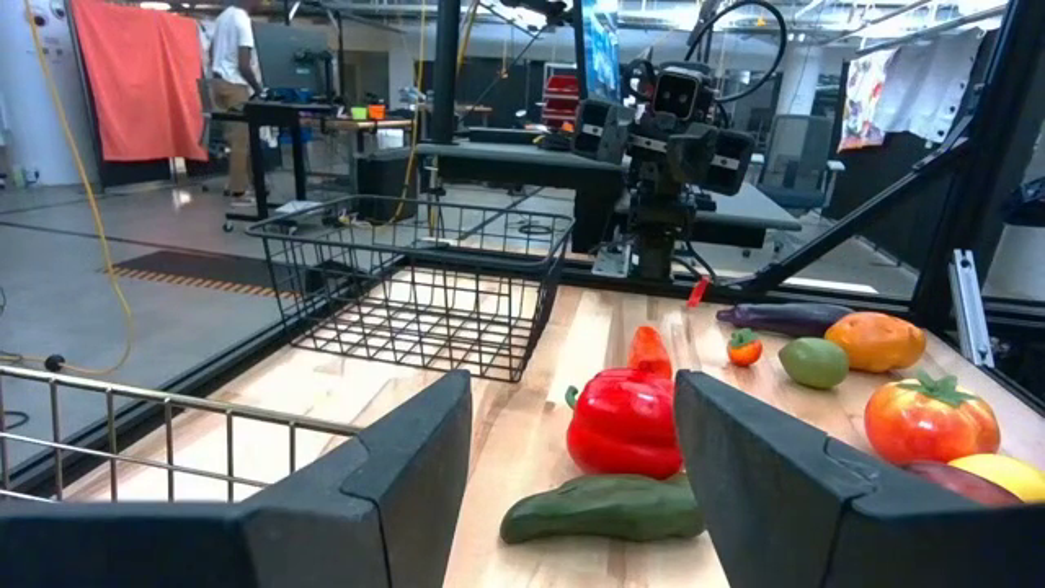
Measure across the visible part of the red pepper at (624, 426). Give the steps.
Physical size ≈ 7.0 cm
Endpoints: (624, 368), (624, 472)
Size in the image = 472 - 368 = 104 px
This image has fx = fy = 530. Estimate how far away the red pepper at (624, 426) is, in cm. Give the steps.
Distance from the camera = focal length · physical size / size in the image = 530 · 7.0 / 104 = 35.7 cm
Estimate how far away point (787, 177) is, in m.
4.130
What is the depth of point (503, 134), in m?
1.302
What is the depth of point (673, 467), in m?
0.337
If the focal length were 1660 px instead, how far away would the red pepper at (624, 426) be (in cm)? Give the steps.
Distance from the camera = focal length · physical size / size in the image = 1660 · 7.0 / 104 = 111.7 cm
